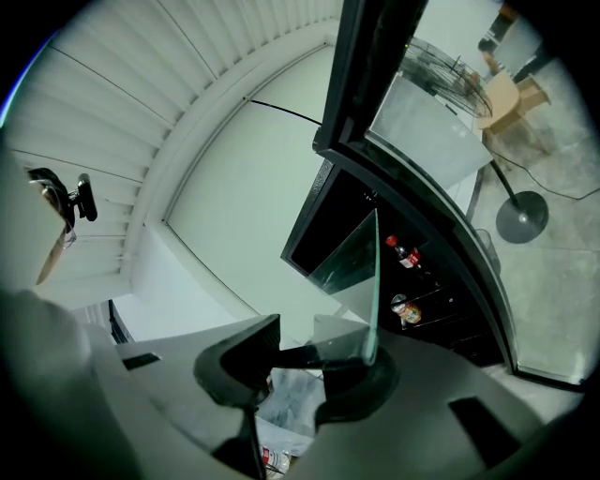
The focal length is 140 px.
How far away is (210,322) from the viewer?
999 millimetres

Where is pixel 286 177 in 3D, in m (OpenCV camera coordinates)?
(-0.120, -0.521, 1.058)

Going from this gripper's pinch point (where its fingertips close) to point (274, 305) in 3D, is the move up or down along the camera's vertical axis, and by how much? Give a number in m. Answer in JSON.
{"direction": "down", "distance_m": 0.464}

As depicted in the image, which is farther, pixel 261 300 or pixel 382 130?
pixel 261 300

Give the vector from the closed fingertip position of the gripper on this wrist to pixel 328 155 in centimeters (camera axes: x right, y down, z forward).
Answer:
(3.8, -15.6, 4.1)

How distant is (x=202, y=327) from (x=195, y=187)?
1.333m

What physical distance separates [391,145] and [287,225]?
0.977m

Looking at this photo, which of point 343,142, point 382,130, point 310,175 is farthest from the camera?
point 310,175

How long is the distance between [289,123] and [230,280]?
1502 millimetres

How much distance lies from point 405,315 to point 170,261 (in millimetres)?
1676

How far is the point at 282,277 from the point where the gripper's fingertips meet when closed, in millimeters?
1020

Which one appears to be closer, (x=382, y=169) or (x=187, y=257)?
(x=382, y=169)

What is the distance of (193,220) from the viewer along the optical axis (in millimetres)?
1166

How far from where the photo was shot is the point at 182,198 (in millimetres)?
1179

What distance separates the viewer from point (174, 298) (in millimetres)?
1034

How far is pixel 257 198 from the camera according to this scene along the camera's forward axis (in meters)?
1.089

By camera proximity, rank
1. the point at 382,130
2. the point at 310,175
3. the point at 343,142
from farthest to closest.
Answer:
the point at 310,175 → the point at 343,142 → the point at 382,130

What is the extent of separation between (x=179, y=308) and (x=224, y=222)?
960 mm

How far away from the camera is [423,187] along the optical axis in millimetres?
115

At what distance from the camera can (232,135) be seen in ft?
3.629

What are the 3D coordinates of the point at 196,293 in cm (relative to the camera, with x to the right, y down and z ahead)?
(-89.3, 43.1, 100.0)

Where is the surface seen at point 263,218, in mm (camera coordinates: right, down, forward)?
(-298, -192, 1088)

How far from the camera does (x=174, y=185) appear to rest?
3.676 ft

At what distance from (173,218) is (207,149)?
811mm

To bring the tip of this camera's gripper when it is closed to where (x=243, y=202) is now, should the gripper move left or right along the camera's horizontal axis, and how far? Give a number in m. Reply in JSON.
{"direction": "left", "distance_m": 0.478}

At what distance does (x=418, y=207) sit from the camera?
0.122 metres

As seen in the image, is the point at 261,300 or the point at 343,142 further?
the point at 261,300
